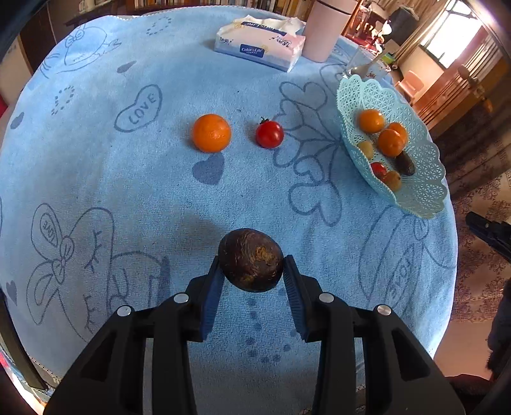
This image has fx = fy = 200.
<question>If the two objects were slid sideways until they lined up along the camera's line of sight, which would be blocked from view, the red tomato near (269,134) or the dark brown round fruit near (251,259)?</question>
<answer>The red tomato</answer>
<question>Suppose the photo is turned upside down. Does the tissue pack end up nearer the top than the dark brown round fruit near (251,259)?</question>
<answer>No</answer>
